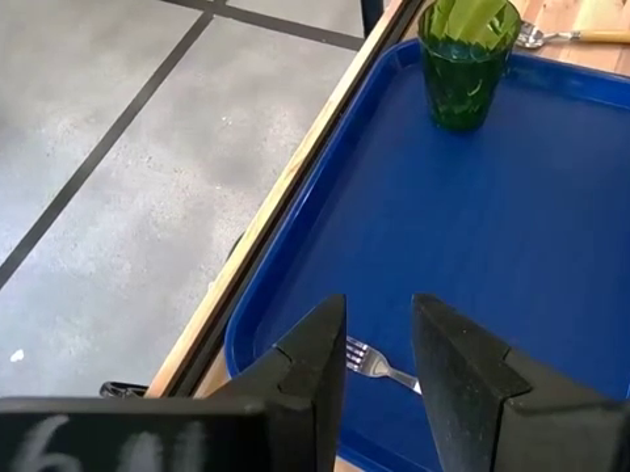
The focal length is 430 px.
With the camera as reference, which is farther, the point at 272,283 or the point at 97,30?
the point at 97,30

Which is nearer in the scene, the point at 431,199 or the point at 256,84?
the point at 431,199

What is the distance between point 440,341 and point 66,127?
213.0 cm

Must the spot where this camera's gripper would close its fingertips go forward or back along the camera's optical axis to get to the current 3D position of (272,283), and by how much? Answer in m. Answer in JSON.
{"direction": "forward", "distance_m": 0.311}

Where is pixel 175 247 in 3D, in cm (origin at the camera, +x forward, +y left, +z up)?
(149.5, 47.7, -3.9)

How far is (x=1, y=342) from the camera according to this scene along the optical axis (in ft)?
4.878

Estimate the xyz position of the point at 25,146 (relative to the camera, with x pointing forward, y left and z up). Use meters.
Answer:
(1.861, 1.212, 0.378)

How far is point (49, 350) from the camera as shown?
1.436m

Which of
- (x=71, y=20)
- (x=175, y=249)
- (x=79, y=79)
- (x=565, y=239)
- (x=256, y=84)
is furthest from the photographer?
(x=71, y=20)

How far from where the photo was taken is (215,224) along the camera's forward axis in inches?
58.89

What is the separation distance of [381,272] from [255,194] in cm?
114.4

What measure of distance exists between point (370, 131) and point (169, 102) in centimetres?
151.8

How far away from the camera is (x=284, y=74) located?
1713 millimetres

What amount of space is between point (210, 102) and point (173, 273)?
28.26 inches

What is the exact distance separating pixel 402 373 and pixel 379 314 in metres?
0.058

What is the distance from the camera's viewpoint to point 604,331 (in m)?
0.348

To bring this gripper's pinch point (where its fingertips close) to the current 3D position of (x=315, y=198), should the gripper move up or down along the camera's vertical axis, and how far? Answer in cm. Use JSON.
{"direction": "up", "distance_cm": 5.9}

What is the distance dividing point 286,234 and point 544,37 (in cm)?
38.8

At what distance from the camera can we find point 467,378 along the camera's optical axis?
6.8 centimetres

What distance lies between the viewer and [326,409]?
0.224 ft

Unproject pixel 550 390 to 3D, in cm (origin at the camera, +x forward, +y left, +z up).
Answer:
(5.8, -3.4, -2.2)

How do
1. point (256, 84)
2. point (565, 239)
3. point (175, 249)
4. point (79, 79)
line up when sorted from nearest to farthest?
point (565, 239) < point (175, 249) < point (256, 84) < point (79, 79)

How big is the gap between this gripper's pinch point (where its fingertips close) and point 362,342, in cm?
29.2

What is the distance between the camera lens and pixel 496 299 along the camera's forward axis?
0.380 m

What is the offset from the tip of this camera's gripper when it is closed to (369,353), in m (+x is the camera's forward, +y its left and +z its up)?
(0.271, -0.032, -0.086)

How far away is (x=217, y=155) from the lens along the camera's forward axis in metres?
1.619

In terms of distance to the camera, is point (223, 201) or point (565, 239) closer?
point (565, 239)
